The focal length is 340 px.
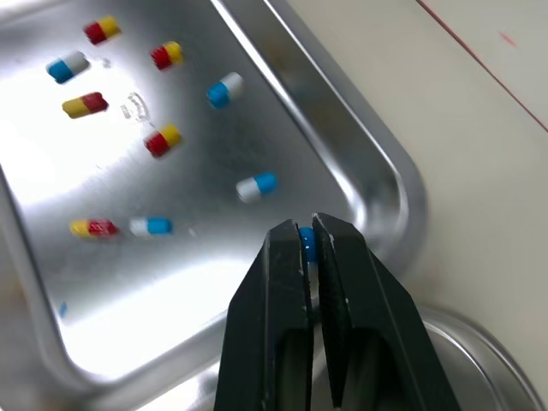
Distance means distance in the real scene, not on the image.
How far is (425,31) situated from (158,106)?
177 millimetres

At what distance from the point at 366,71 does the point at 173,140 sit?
0.399 feet

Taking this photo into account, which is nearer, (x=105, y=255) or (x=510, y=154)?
(x=105, y=255)

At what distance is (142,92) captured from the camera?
19.6cm

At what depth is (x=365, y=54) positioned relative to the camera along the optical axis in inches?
8.15

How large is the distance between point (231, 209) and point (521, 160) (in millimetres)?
164

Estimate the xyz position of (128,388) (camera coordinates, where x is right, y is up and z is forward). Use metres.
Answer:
(-0.061, -0.075, 0.136)

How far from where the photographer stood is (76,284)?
0.156 meters

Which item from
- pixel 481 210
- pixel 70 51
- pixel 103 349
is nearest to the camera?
pixel 103 349

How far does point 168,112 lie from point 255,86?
0.053 m

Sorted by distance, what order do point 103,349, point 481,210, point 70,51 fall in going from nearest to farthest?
1. point 103,349
2. point 481,210
3. point 70,51

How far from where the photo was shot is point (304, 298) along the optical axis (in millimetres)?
64

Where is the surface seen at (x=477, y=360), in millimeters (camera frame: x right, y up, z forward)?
(84, -64, 137)

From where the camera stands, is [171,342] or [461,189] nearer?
[171,342]

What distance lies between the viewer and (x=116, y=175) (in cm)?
17.7

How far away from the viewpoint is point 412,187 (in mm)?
156

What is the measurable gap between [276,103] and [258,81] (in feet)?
0.063

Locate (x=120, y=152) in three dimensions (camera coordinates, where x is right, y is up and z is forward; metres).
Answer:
(-0.085, 0.029, 0.182)

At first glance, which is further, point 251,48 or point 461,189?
point 251,48

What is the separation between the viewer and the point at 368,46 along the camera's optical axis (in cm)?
21.0

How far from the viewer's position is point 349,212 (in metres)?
0.173

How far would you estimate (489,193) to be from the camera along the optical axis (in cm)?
17.7

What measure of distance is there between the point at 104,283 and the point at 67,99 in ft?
0.367
